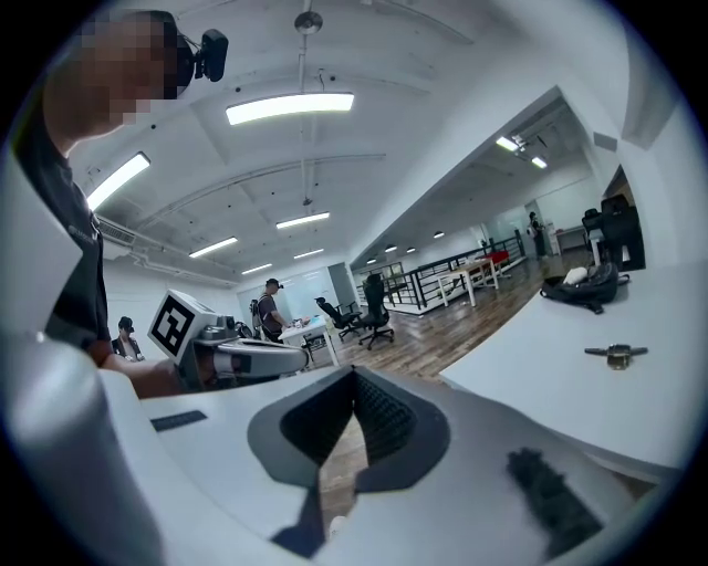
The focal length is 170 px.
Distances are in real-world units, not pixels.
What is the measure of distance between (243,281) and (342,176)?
15.071ft

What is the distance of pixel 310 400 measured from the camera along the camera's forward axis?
6.4 cm

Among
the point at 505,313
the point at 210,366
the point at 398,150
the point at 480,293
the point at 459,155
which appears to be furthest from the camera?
the point at 480,293

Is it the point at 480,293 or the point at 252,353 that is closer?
the point at 252,353

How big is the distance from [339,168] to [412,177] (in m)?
1.632

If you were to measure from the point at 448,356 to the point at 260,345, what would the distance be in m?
1.999

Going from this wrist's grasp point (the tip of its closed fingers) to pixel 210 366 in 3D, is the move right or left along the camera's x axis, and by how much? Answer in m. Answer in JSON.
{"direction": "left", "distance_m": 0.158}

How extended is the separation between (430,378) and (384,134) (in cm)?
370.8

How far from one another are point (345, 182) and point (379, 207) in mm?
1059

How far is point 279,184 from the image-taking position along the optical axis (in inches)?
120.06

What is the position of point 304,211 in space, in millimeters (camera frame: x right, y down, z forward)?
(-1510, -2097, 4496)

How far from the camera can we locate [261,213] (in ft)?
12.464

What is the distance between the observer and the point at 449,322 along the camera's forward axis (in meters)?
2.580

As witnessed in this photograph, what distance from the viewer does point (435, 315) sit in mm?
3151

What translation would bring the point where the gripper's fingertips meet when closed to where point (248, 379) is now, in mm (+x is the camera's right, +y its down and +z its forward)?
(-120, 59, 52)

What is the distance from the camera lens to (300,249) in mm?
5482

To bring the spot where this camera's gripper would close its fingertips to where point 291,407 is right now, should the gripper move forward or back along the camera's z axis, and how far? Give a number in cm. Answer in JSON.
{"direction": "back", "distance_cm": 5.3}

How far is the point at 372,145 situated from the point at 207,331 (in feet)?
11.827

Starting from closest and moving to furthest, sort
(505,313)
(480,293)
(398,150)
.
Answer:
1. (505,313)
2. (398,150)
3. (480,293)

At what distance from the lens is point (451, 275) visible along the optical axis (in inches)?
122.63

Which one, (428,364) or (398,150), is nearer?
(428,364)

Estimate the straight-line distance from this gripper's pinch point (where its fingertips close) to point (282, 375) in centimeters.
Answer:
12.3

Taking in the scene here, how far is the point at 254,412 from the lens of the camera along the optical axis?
0.145ft

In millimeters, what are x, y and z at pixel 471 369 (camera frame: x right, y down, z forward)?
(330, 247, 390)

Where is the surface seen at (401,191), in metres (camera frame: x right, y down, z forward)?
(0.845, -1.759, 2.888)

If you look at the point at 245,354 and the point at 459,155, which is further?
the point at 459,155

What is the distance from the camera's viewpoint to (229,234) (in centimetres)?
396.9
